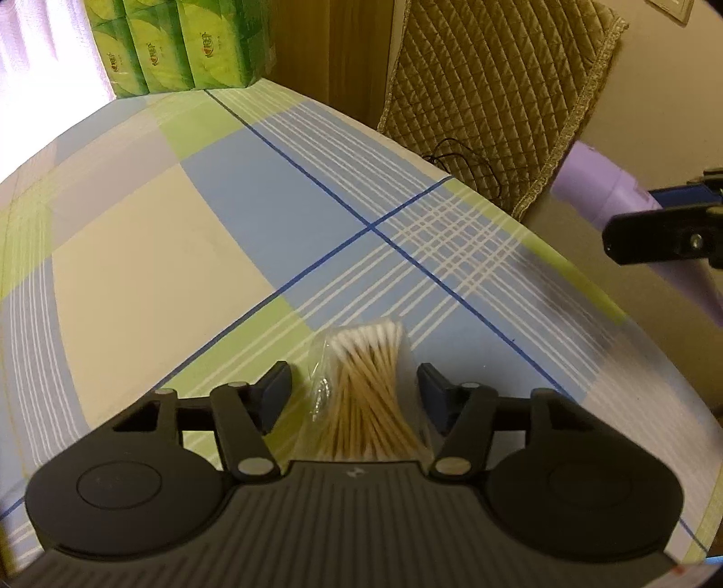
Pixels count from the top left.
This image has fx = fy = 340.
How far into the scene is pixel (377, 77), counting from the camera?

Maybe 751 mm.

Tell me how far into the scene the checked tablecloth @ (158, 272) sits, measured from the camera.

Approximately 197 mm.

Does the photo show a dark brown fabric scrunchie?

no

